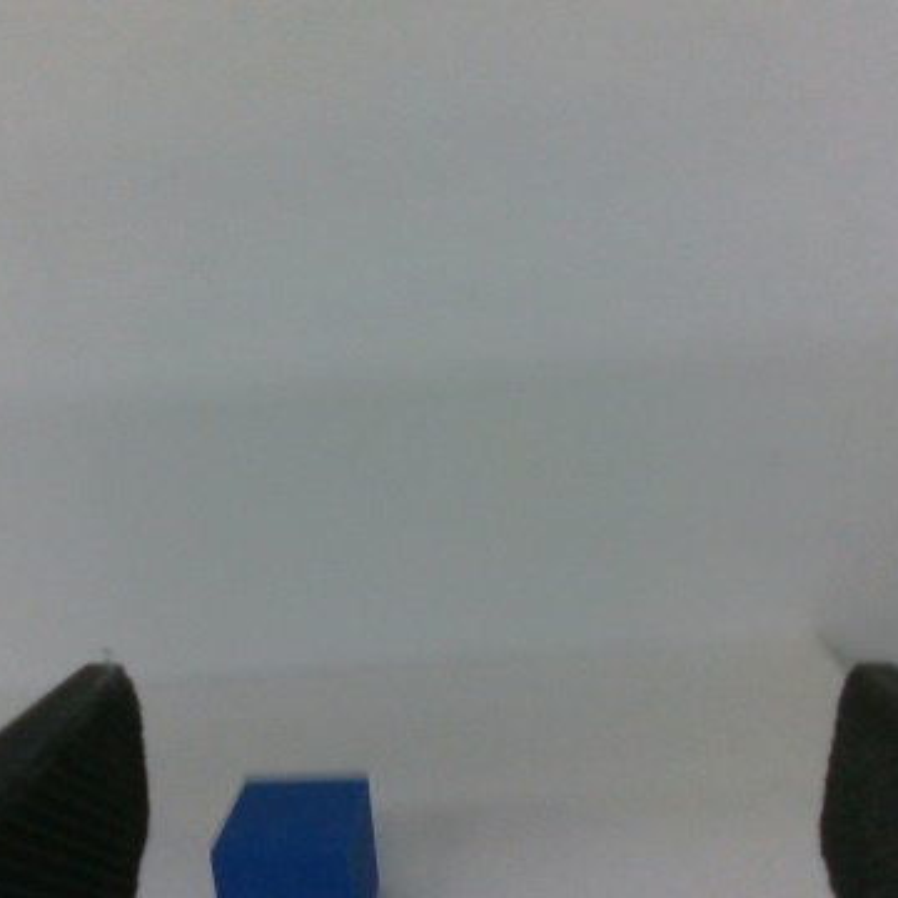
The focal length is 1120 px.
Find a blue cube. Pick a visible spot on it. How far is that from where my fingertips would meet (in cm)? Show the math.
Where the fingertips would meet: at (479, 759), depth ≈ 11.9 cm
Blue cube: at (295, 844), depth ≈ 40.9 cm
Ahead = object depth − fingertip depth = 40.9 − 11.9 = 29.0 cm
Right of the fingertips ≈ -4.9 cm
Down from the fingertips ≈ 10.9 cm
Total distance = √(ahead² + right² + down²) = √(29.0² + (-4.9)² + 10.9²) = 31.4 cm
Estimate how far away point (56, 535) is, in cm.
64.3
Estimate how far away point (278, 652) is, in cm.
66.3
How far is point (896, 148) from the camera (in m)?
0.583
